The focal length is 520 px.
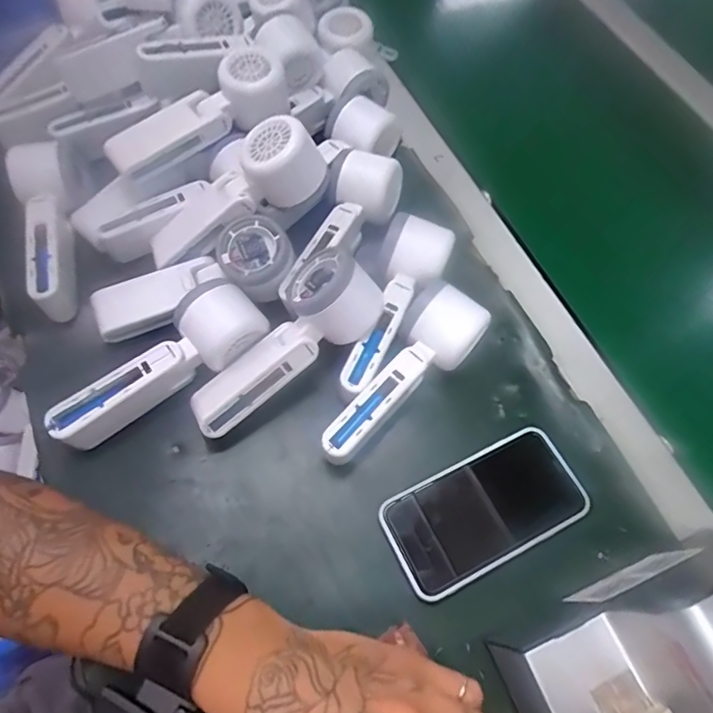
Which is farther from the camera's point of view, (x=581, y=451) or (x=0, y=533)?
(x=581, y=451)

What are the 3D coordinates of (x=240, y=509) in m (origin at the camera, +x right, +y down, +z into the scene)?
(-0.086, 0.113, 0.384)

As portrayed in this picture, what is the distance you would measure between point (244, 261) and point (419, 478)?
0.22 metres

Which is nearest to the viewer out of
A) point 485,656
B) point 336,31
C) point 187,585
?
point 187,585

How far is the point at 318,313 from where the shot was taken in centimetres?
38.3

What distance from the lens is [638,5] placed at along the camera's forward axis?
32.46 inches

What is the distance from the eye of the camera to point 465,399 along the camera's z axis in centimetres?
42.5

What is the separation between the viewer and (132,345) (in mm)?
436

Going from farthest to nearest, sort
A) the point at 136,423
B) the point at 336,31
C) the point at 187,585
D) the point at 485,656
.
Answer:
the point at 336,31 > the point at 136,423 > the point at 485,656 > the point at 187,585

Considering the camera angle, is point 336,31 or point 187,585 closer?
point 187,585

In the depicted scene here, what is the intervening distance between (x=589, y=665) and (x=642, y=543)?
0.14 metres

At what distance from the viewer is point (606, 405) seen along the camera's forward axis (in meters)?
0.42

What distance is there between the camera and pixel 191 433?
15.69 inches

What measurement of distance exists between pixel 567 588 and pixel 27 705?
45.5 cm

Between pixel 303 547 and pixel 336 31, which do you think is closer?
pixel 303 547

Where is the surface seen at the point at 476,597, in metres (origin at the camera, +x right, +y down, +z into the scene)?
(0.084, 0.168, 0.363)

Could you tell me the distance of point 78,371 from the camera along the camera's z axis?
0.43m

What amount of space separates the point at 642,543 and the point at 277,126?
41.6 cm

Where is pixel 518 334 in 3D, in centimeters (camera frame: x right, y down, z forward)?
(14.0, -1.9, 44.7)

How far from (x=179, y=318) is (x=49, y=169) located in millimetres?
209

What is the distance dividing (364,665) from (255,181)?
0.33 metres

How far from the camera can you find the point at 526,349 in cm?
44.1

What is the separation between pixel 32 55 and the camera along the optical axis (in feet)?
1.46
